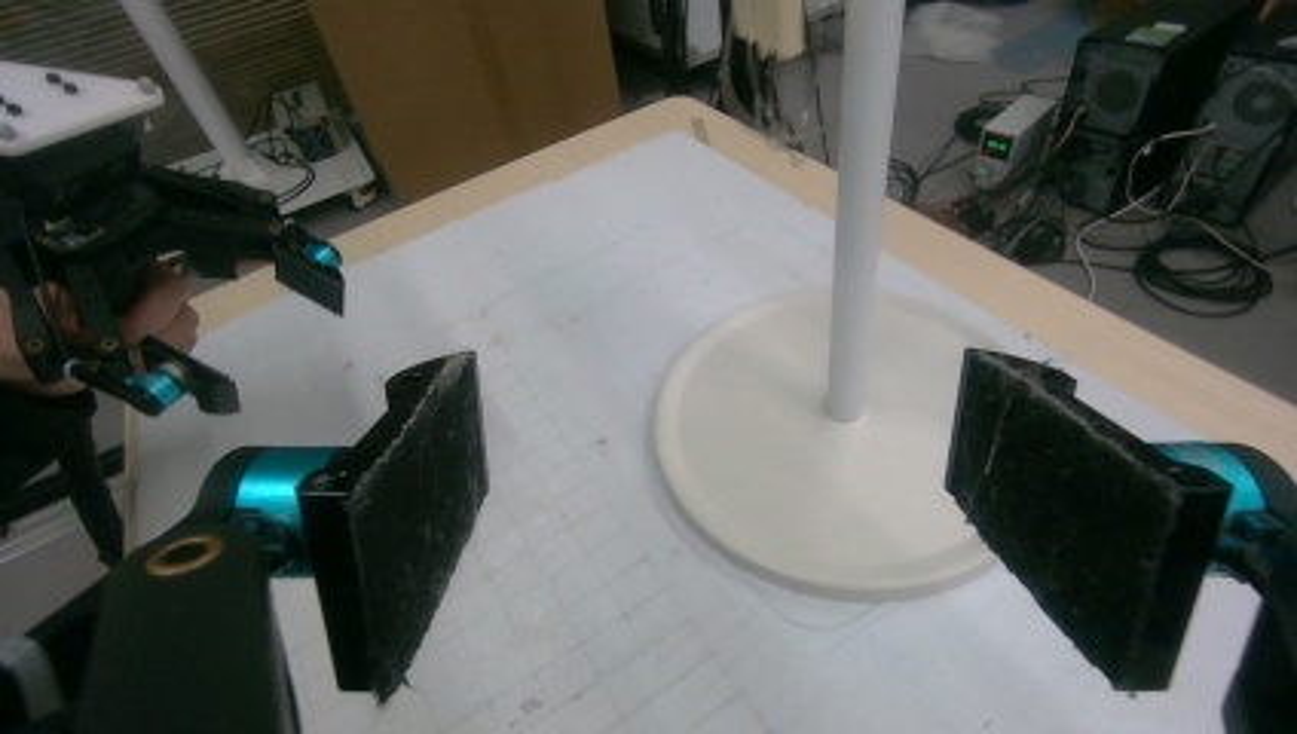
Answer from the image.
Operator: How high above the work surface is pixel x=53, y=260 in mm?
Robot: Pixel x=53, y=260 is 173 mm above the work surface.
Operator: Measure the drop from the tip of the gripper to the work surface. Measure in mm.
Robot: To bring its tips level with the work surface, the hand must descend 212 mm.
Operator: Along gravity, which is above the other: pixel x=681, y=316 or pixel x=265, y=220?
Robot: Of pixel x=681, y=316 and pixel x=265, y=220, pixel x=265, y=220 is higher.
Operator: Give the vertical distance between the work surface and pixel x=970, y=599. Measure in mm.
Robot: Relative to the work surface, the height of pixel x=970, y=599 is 0 mm.
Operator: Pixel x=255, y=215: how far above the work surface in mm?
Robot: Relative to the work surface, the height of pixel x=255, y=215 is 152 mm.
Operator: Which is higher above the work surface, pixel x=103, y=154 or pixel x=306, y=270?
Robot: Of pixel x=103, y=154 and pixel x=306, y=270, pixel x=103, y=154 is higher.
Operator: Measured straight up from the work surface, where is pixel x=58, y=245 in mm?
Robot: Pixel x=58, y=245 is 178 mm above the work surface.
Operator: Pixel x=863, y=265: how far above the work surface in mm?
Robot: Measured up from the work surface, pixel x=863, y=265 is at 113 mm.
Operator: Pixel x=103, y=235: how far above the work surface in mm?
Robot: Relative to the work surface, the height of pixel x=103, y=235 is 172 mm.
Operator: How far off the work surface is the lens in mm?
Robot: The lens's height over the work surface is 296 mm.
